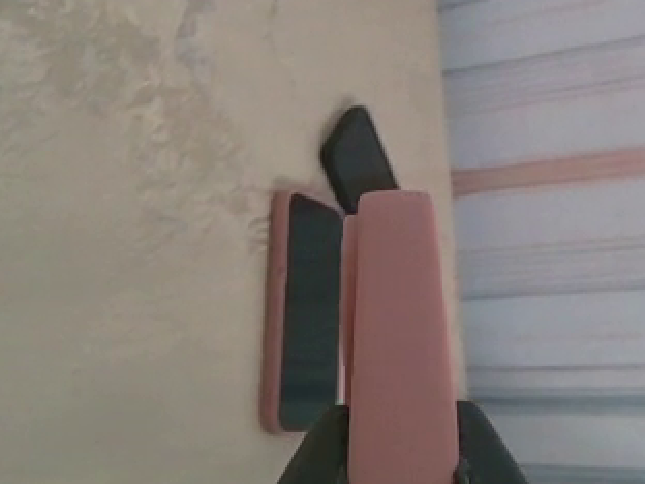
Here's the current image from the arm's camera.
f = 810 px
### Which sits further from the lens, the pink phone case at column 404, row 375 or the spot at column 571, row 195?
the spot at column 571, row 195

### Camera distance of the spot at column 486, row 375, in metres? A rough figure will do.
roughly 0.83 m

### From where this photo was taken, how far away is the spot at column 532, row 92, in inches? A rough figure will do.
roughly 31 in

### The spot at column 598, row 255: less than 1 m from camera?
yes

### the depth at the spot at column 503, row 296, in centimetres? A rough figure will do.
roughly 82 cm

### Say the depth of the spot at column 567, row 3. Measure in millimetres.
roughly 780 mm

